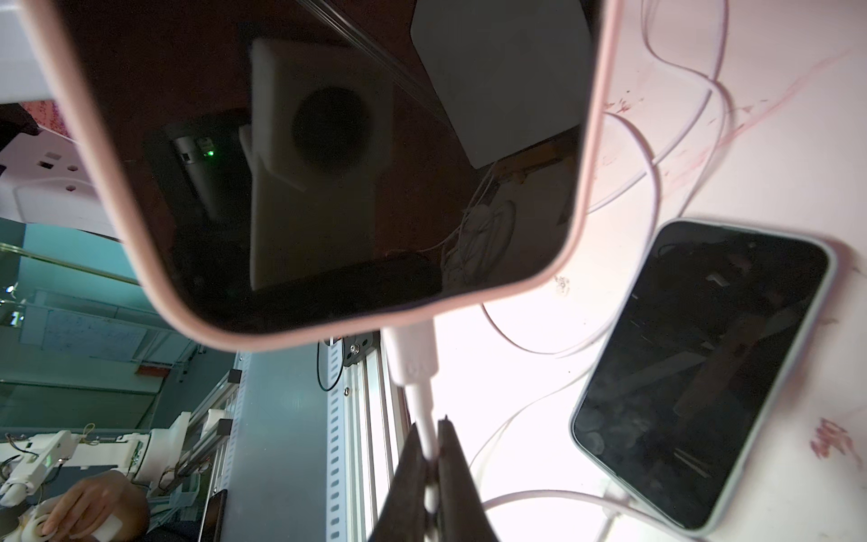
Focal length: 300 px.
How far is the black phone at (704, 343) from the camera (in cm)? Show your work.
True size ~ 14.7 cm
Edge pixels: (634, 496), (757, 230)
Apparent size = sqrt((757 - 634)**2 + (496 - 230)**2) = 293 px
Distance from the camera = focal length * true size / apparent size = 300 * 14.7 / 293 = 15.1 cm
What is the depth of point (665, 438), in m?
0.160
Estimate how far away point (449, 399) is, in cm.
27.9
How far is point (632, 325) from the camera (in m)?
0.188
